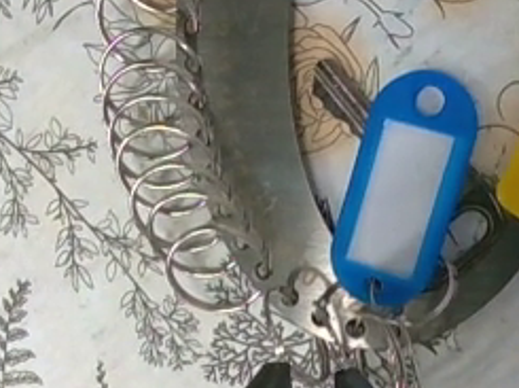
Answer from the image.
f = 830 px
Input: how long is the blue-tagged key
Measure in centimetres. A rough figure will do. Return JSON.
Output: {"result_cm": 5}
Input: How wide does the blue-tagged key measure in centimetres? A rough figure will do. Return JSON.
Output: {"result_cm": 2}
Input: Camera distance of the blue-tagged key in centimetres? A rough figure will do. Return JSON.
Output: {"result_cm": 17}
